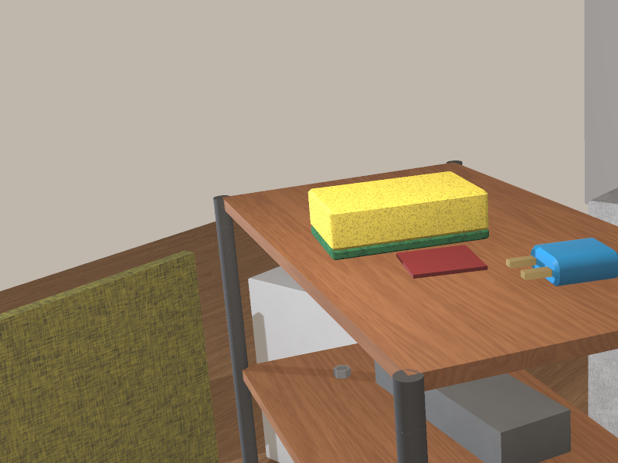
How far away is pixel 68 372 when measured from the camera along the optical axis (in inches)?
45.31

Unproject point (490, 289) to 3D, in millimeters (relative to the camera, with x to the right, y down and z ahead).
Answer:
(102, 33, 532)

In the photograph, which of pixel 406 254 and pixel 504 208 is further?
pixel 504 208

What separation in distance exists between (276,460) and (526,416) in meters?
2.760

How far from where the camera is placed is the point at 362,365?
82.0 cm

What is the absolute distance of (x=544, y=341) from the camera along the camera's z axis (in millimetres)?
458

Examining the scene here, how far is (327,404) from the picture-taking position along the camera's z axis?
753 millimetres

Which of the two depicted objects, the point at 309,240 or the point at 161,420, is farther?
the point at 161,420

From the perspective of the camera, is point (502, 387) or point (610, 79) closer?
point (502, 387)

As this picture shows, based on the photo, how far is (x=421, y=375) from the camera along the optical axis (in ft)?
1.418

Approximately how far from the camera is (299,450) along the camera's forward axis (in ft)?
2.254

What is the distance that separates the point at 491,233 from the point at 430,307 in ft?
0.459

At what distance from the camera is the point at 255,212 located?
2.420 ft

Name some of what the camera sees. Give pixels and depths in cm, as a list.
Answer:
- nut [341, 371]: 79.5 cm
- sponge [398, 214]: 60.6 cm

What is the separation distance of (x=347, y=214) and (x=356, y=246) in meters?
0.022

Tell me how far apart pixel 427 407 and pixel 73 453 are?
614mm

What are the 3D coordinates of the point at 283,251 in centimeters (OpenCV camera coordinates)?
(-1.7, 1.4, 63.2)

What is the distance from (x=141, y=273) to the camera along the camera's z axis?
121.0cm
